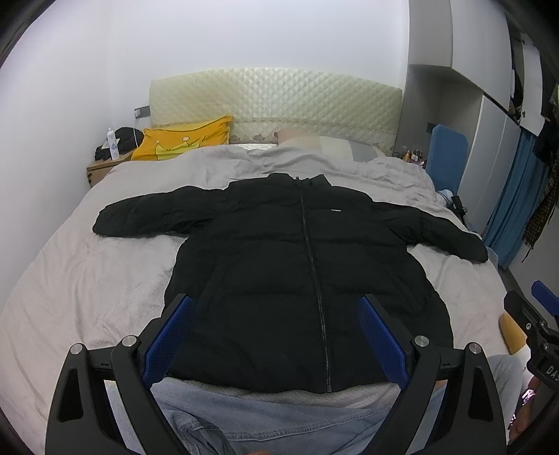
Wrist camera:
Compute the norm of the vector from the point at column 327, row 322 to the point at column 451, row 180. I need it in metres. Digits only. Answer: 1.377
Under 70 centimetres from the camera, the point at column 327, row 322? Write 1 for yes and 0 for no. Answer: 1
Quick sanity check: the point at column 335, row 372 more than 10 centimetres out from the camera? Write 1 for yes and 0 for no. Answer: 1
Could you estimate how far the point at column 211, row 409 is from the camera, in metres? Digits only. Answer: 0.207
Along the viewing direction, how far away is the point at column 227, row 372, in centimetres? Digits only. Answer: 25.6
